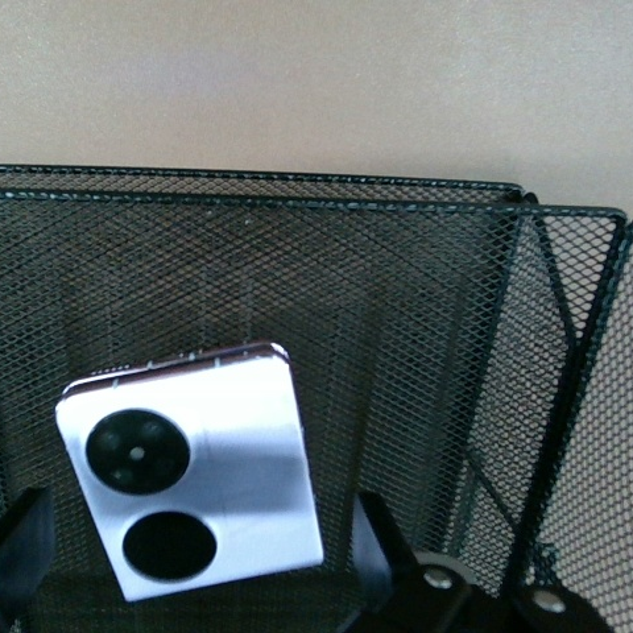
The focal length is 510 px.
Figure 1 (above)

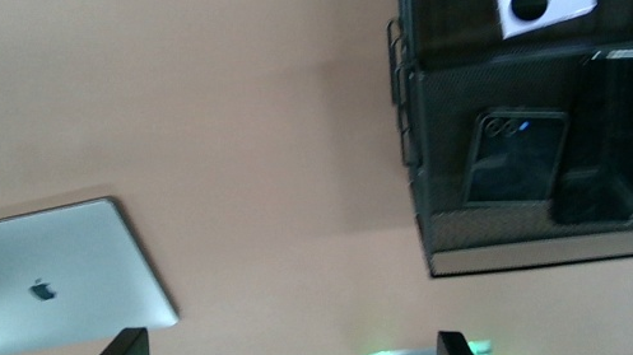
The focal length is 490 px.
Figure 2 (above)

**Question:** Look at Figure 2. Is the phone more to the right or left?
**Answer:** right

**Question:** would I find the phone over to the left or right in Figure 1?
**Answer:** left

